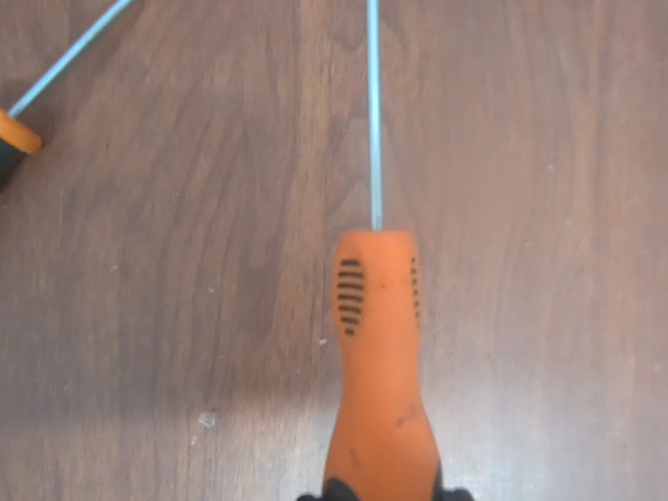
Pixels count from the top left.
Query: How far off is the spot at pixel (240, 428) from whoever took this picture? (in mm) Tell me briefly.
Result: About 160 millimeters.
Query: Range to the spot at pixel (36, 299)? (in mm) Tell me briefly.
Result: Maybe 157 millimeters.
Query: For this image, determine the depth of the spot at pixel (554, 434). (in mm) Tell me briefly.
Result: About 167 millimeters.
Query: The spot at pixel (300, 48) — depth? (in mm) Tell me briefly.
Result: Somewhere near 163 millimeters.
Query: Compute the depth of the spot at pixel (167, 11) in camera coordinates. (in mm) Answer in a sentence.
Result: It's 160 millimeters away.
